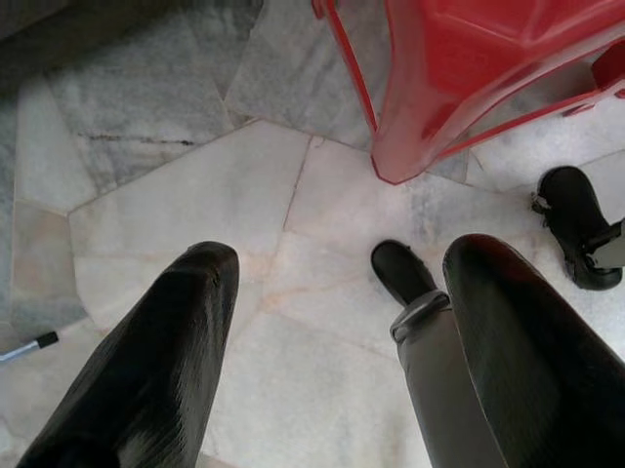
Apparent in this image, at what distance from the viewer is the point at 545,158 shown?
58.7 centimetres

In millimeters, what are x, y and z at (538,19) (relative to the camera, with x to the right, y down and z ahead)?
(100, -96, 174)

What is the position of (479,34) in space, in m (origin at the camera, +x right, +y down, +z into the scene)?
(0.077, -0.093, 0.182)

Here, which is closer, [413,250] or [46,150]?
[413,250]

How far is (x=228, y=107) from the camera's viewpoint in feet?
2.09

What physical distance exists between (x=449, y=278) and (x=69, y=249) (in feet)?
2.54

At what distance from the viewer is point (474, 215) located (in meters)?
0.61

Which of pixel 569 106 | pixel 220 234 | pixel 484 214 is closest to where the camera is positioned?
pixel 569 106

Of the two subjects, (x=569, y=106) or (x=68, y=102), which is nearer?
(x=569, y=106)

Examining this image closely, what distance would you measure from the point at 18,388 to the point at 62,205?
0.38 metres

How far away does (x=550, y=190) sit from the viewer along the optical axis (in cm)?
58.0

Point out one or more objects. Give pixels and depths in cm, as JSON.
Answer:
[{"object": "red stool", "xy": [459, 67], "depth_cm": 19.7}, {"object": "pale marble floor", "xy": [194, 214], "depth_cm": 66.9}]

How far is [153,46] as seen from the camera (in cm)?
64.1

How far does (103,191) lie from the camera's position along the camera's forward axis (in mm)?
688

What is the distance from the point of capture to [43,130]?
690 mm

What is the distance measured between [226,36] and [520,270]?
0.66m

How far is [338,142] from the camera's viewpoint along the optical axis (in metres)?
0.62

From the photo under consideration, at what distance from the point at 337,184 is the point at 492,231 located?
25.1cm
